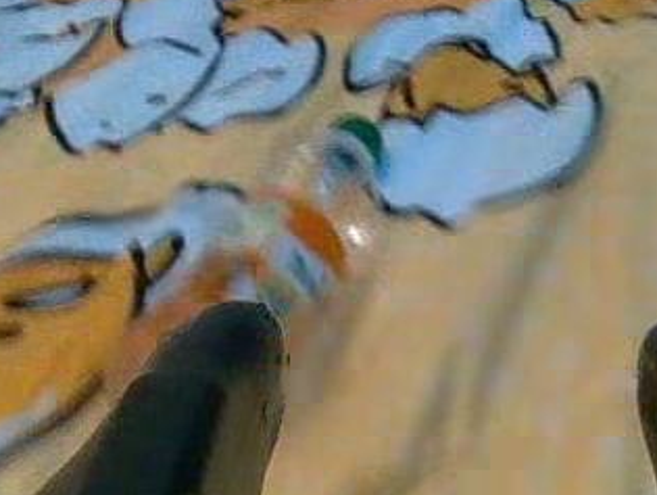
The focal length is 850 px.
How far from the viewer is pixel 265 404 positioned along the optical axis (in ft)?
0.33

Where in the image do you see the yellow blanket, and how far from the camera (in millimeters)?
(555, 312), 298 millimeters

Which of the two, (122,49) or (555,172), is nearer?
(555,172)

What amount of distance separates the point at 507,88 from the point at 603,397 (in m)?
0.21

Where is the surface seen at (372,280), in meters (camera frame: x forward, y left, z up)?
(0.317, -0.017, -0.013)

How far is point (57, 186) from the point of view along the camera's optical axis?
427 mm

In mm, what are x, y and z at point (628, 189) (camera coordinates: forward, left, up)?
(351, -126, 25)

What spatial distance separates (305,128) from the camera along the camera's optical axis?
1.402 feet

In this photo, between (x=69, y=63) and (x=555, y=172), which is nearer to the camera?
(x=555, y=172)

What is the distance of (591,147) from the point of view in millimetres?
379

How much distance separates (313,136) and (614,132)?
0.465ft

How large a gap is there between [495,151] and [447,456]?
173 millimetres

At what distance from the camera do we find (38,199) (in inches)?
16.53

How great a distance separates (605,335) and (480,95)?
0.597 ft

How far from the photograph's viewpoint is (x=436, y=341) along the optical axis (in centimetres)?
29.0

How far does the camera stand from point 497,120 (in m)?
0.41

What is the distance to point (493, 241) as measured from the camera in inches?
13.07

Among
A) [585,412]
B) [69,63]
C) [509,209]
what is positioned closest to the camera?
[585,412]
